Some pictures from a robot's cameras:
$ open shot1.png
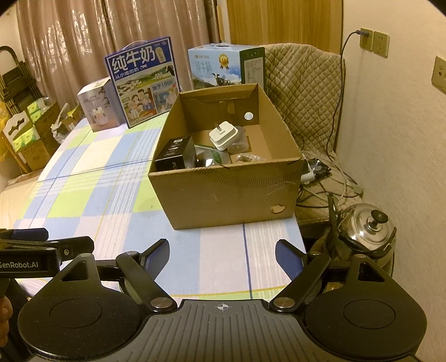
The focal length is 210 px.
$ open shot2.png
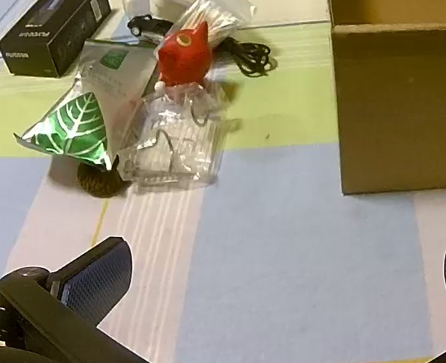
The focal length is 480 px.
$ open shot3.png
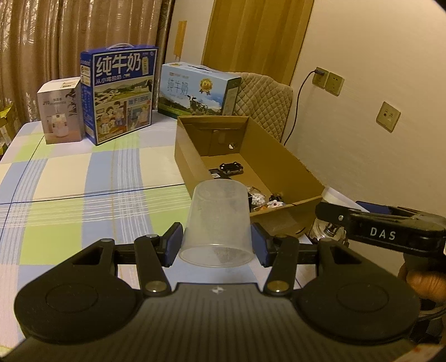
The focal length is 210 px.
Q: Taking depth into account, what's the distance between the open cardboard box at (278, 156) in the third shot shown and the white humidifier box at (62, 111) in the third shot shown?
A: 60.9 centimeters.
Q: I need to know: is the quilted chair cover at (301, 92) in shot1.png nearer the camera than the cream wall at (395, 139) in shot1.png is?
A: No.
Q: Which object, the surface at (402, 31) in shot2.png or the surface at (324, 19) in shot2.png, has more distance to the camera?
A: The surface at (324, 19) in shot2.png.
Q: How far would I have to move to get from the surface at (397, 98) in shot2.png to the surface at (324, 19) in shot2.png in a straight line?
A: 24.4 centimeters.
